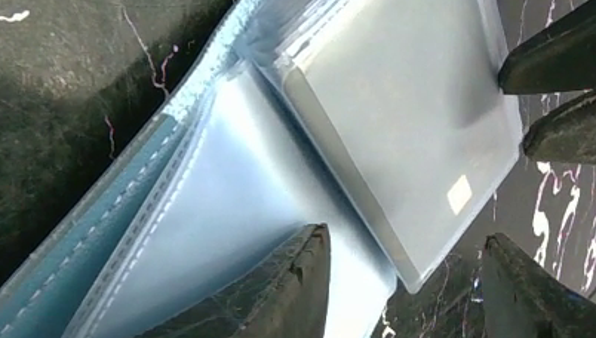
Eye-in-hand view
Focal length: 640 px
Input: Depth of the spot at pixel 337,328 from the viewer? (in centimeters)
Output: Approximately 16.3 centimeters.
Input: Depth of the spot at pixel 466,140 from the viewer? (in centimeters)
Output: Approximately 16.7 centimeters.
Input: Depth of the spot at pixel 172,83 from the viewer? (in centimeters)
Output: Approximately 12.4 centimeters.
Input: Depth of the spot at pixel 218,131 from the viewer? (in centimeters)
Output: Approximately 11.6 centimeters.
